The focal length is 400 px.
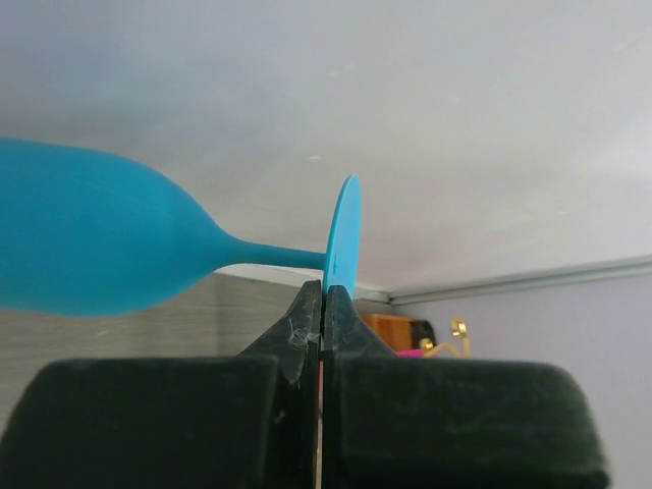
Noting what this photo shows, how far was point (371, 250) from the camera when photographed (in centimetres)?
55.1

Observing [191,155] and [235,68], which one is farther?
[191,155]

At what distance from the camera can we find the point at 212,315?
470 millimetres

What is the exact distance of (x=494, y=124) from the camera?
25.7 cm

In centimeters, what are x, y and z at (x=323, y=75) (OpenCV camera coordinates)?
(-0.1, -8.5, 19.9)

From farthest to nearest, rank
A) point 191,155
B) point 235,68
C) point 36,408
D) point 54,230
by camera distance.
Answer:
point 191,155 → point 235,68 → point 54,230 → point 36,408

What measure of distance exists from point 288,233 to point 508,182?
0.228 metres

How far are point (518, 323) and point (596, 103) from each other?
698 mm

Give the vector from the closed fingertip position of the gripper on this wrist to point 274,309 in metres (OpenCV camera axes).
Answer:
(-0.071, 0.073, 0.420)

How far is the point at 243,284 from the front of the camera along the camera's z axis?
0.528 m

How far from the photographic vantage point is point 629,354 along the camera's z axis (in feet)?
2.418

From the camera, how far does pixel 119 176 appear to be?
0.535ft

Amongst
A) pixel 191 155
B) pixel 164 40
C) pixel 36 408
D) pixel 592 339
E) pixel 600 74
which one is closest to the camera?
pixel 36 408

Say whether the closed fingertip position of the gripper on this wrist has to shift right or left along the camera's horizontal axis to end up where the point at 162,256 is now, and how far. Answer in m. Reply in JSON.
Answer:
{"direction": "left", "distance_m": 0.065}

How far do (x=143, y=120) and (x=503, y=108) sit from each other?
211 millimetres

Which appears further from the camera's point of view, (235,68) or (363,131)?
(363,131)

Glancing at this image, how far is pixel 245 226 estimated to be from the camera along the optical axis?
16.16 inches

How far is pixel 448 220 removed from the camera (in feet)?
1.472

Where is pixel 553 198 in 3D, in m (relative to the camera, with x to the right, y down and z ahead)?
(0.230, -0.048, 0.400)

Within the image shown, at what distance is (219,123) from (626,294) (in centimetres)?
84.0

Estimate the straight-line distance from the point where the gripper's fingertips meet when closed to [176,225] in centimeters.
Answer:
6.8

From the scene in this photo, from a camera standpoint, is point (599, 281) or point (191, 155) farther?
point (599, 281)

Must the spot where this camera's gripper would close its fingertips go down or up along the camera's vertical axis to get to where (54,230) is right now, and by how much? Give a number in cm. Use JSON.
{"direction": "up", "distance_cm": 2.3}

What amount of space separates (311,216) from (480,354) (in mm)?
653

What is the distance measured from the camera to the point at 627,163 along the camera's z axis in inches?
13.13

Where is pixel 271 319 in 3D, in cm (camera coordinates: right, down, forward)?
(-7.6, 10.3, 56.1)

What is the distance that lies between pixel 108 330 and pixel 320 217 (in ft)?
0.735
